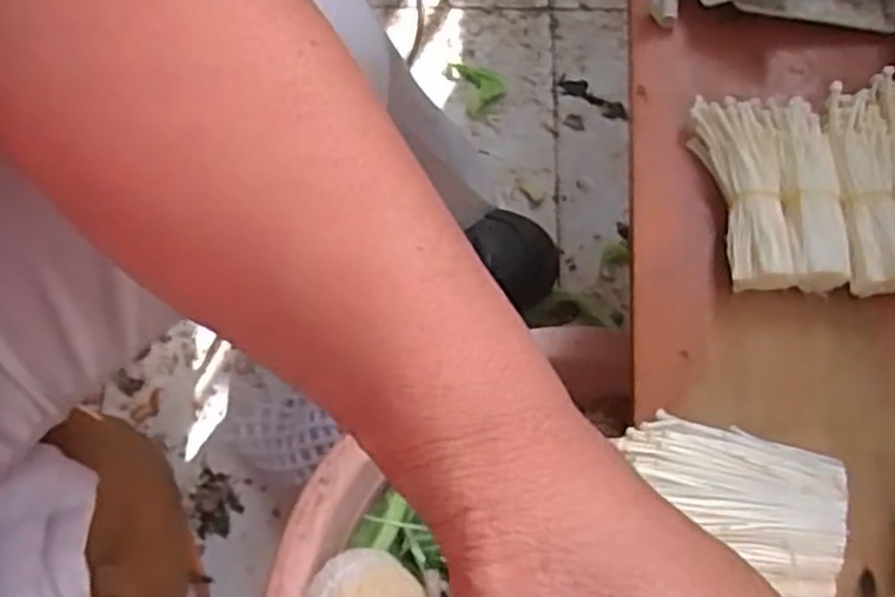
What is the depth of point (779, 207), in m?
0.440
